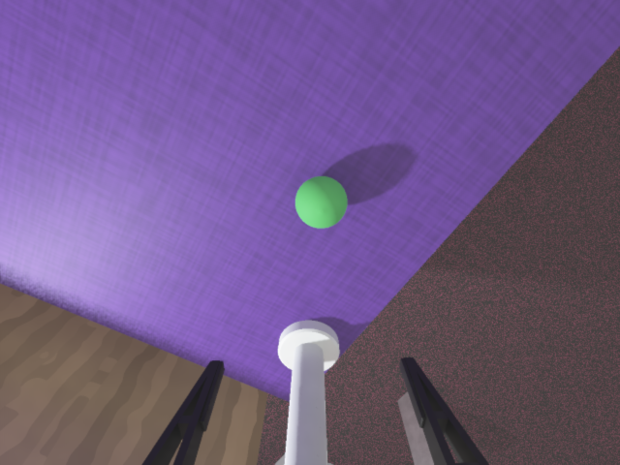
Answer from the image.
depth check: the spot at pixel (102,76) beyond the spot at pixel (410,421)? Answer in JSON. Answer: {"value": false}
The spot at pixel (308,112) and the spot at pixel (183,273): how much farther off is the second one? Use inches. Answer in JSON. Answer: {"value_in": 3.5}
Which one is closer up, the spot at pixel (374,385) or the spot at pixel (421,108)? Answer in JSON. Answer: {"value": "spot at pixel (421,108)"}
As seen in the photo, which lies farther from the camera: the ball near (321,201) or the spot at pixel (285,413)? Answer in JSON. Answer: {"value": "spot at pixel (285,413)"}
